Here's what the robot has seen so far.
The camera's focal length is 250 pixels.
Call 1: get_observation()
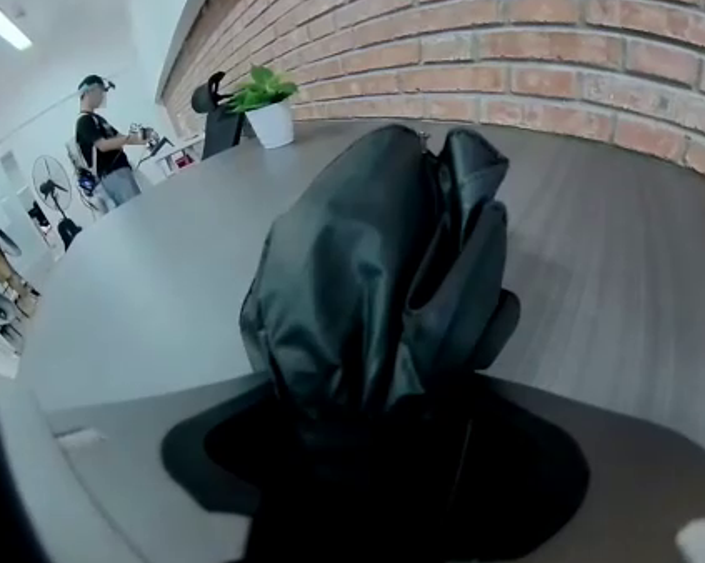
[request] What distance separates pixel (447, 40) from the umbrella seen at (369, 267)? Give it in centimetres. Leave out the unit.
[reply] 50.4
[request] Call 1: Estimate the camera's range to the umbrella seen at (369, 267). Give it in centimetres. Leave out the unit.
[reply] 8.1
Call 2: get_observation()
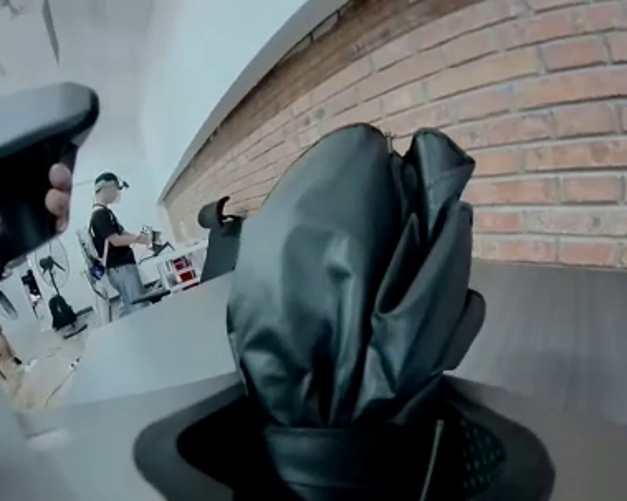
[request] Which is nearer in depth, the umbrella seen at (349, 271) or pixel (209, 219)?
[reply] umbrella seen at (349, 271)
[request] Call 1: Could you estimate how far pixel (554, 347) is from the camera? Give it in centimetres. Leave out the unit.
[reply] 10.9
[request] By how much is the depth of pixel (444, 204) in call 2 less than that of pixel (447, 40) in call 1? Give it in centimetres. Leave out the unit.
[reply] 23.1
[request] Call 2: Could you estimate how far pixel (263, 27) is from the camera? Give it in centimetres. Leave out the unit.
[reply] 56.1
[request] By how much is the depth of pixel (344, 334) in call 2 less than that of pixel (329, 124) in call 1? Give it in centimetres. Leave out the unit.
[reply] 53.0
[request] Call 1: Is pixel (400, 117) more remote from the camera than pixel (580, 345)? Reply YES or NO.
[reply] YES
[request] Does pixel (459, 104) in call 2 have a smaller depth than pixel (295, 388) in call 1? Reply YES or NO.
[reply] NO
